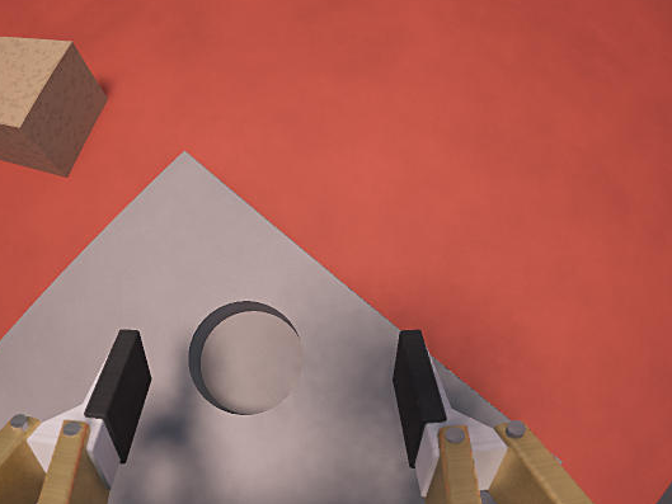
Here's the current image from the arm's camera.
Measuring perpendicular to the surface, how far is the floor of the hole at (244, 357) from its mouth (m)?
About 0.019 meters
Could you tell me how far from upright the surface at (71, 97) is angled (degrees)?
About 0 degrees
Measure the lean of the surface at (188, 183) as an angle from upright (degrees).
About 90 degrees
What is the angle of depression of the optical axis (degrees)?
About 71 degrees
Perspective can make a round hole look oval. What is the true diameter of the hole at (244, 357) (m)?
About 0.045 meters
